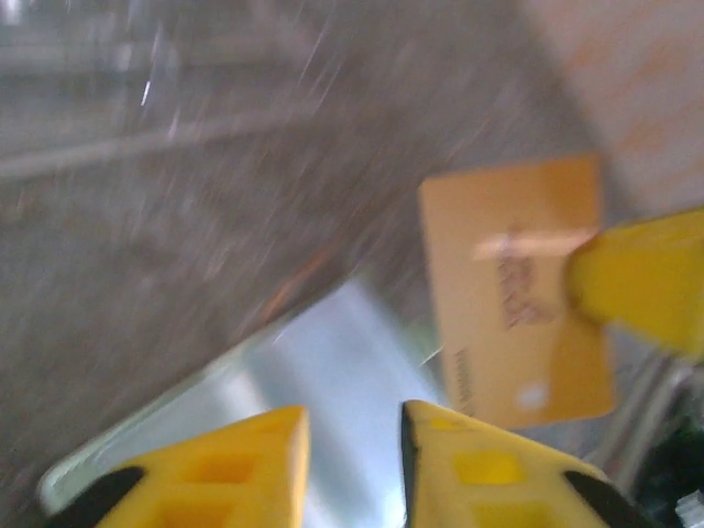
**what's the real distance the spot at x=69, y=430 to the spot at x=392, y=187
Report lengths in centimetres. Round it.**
~21 cm

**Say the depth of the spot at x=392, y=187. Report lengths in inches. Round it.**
~11 in

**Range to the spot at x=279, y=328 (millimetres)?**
~192 mm

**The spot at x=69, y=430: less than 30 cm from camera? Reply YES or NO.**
YES

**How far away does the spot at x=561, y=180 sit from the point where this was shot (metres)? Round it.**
~0.13 m

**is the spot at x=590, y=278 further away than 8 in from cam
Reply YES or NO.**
NO

